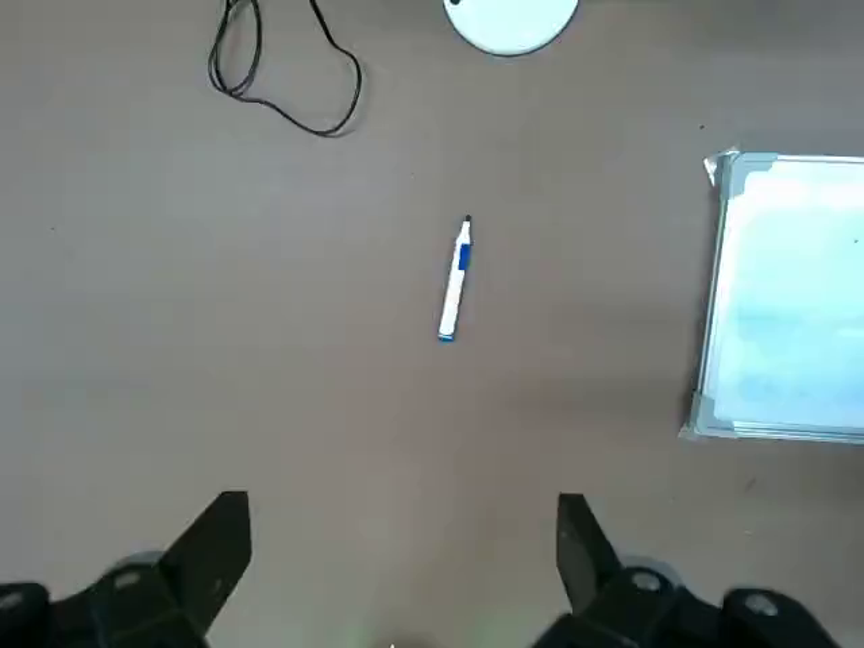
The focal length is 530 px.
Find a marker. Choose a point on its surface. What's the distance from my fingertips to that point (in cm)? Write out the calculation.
Where the fingertips would meet: pixel (406, 501), depth ≈ 15.6 cm
Marker: pixel (463, 242), depth ≈ 55.8 cm
Forward = object depth - fingertip depth = 55.8 - 15.6 = 40.2 cm
Right of the fingertips ≈ 3.9 cm
Down from the fingertips ≈ -14.5 cm
Total distance = √(forward² + right² + down²) = √(40.2² + 3.9² + (-14.5)²) = 42.9 cm
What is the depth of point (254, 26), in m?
0.544
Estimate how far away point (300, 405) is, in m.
0.603
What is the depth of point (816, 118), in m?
0.520
